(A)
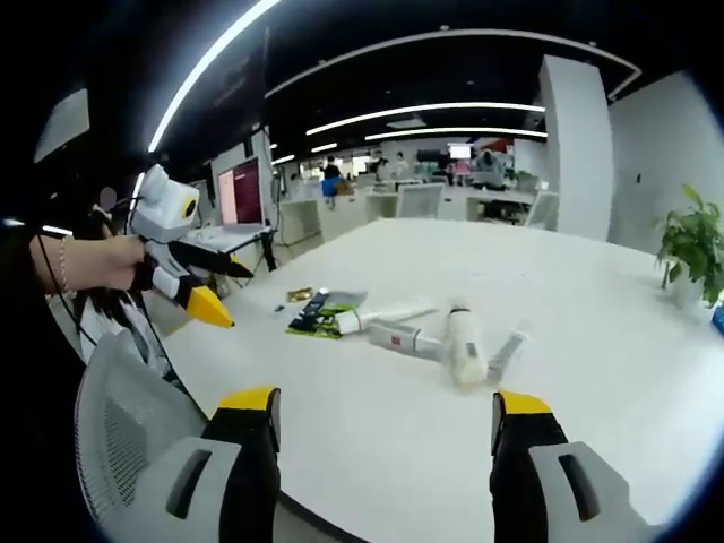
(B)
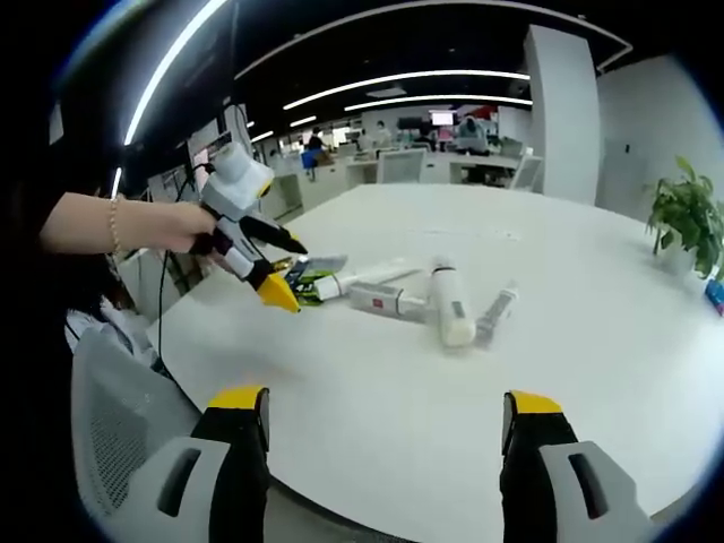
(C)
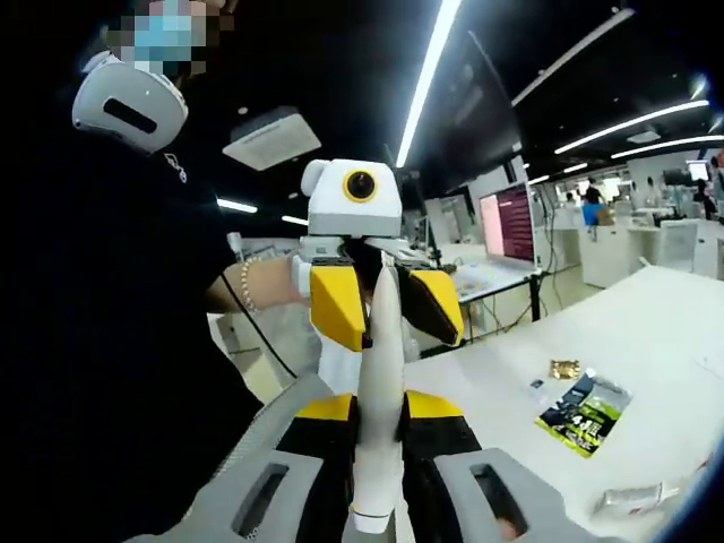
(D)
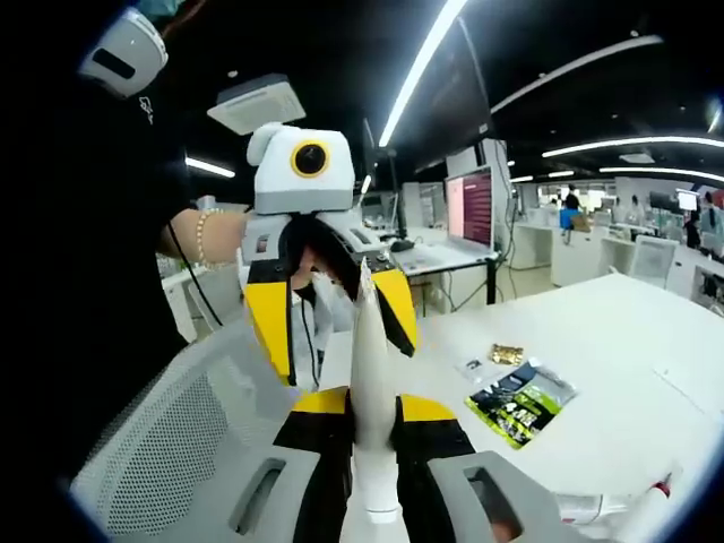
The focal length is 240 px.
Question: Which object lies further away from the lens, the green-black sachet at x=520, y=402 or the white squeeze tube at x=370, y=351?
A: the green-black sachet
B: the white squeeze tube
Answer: A

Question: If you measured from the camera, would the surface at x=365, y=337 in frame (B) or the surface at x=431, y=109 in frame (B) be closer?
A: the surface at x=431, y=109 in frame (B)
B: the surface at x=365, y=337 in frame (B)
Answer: B

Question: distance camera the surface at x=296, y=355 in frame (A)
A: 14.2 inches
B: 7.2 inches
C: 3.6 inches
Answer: A

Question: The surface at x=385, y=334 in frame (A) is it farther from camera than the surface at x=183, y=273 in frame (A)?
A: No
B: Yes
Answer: B

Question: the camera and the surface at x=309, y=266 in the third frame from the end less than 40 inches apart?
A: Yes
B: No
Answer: A

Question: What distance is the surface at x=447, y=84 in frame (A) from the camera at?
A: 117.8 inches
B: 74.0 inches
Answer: A

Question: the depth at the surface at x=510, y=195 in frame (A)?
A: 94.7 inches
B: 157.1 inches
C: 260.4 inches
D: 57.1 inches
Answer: A

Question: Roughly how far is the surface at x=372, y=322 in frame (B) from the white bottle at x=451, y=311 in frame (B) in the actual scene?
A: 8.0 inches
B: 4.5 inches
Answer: B

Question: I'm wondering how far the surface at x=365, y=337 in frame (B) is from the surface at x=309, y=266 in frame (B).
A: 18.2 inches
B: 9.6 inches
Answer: B

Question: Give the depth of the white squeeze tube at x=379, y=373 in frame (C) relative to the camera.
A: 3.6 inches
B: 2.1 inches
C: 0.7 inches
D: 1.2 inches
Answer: A

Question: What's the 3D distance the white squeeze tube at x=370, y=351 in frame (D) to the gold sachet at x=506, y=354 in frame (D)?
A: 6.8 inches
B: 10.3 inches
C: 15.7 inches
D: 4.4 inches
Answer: C

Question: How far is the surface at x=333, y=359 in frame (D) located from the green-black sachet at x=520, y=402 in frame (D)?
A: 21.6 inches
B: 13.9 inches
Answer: B

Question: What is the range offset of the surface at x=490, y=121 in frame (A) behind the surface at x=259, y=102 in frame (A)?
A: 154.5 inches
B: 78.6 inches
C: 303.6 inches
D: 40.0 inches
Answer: A

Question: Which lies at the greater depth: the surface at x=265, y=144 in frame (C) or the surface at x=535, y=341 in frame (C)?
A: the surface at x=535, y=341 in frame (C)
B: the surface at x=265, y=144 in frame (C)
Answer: B

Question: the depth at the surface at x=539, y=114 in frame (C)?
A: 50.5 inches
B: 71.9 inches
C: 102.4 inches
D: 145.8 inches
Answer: C

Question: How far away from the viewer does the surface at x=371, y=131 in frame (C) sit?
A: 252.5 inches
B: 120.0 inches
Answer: B

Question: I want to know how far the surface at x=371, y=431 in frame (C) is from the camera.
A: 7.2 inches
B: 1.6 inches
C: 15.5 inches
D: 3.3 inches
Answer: D

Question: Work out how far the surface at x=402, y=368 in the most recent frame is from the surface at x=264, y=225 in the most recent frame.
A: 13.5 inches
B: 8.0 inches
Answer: A

